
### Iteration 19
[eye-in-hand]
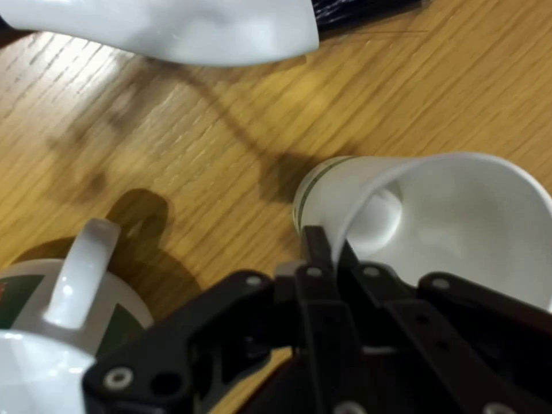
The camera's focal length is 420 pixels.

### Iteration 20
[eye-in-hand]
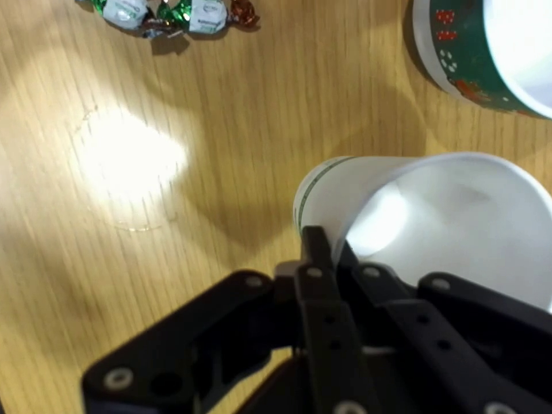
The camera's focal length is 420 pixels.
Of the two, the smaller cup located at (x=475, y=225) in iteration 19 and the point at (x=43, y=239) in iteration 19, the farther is the point at (x=43, y=239) in iteration 19.
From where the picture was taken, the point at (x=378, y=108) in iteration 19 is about 240 millimeters away.
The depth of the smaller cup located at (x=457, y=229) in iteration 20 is 208 millimeters.
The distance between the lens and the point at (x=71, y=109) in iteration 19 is 217 millimeters.
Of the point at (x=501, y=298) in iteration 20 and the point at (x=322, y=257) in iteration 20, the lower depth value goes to the point at (x=501, y=298) in iteration 20.
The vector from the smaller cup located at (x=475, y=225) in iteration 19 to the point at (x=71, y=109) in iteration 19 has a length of 210 millimeters.
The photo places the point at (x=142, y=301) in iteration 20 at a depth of 286 millimeters.
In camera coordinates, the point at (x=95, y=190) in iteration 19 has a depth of 236 millimeters.
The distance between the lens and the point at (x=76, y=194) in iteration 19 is 236 millimeters.
